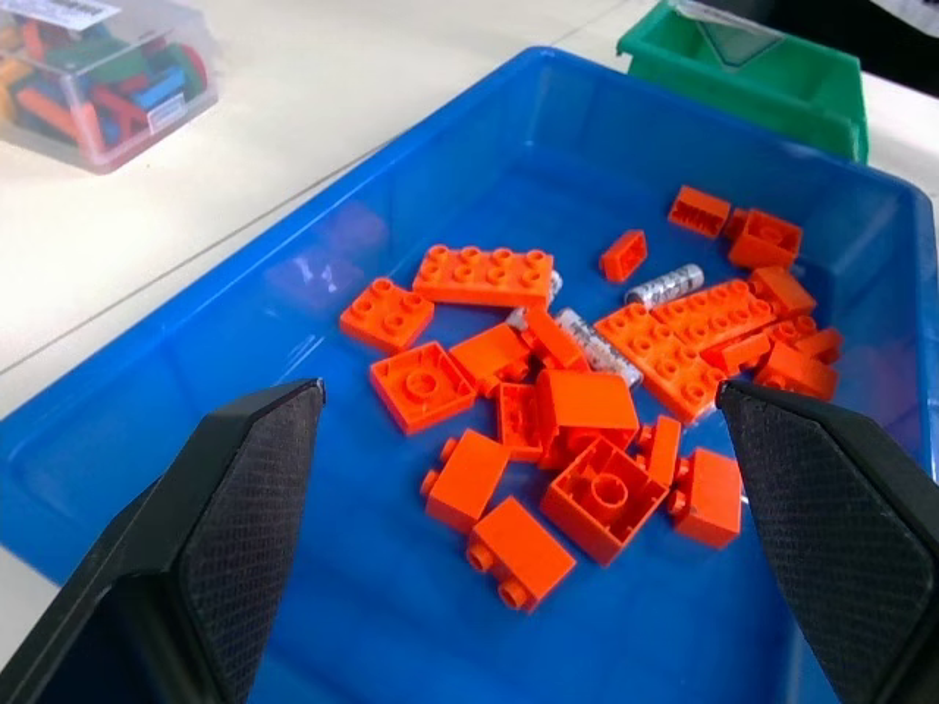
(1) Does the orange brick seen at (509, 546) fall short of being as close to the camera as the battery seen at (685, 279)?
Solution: no
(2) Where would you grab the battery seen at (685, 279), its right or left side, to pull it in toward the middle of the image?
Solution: left
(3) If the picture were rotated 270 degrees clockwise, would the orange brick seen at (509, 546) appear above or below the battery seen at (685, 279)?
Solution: below
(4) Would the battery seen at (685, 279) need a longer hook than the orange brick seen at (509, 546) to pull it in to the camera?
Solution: yes
